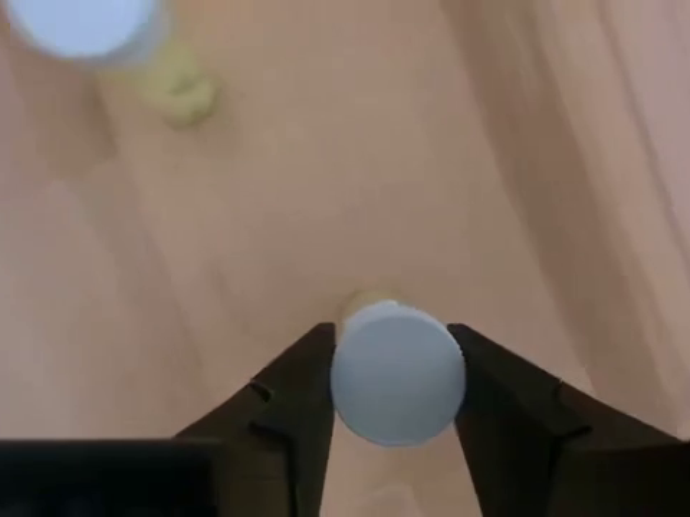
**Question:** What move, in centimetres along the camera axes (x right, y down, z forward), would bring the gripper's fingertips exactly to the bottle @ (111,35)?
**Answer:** -5.5, -6.0, -2.5

